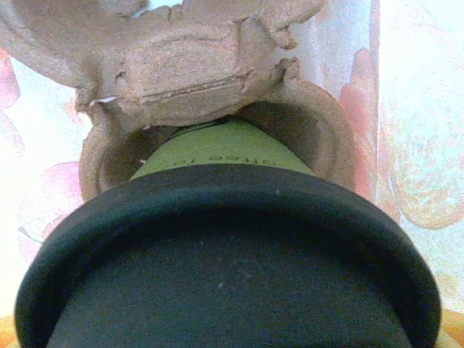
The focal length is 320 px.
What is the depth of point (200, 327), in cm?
4.5
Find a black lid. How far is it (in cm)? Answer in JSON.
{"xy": [227, 266], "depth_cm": 5.2}
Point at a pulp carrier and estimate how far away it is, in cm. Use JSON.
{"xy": [195, 56], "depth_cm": 10.8}
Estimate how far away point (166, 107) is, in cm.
11.4
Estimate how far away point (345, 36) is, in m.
0.132
